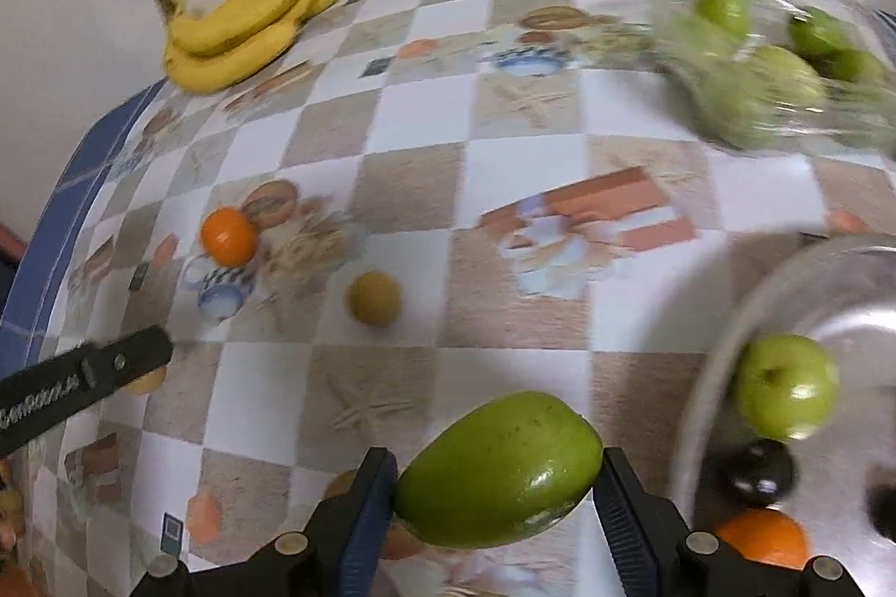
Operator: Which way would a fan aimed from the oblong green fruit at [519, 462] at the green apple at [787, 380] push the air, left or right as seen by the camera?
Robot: right
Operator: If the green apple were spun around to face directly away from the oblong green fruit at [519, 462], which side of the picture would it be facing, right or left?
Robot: right
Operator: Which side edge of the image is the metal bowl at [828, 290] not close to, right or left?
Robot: left
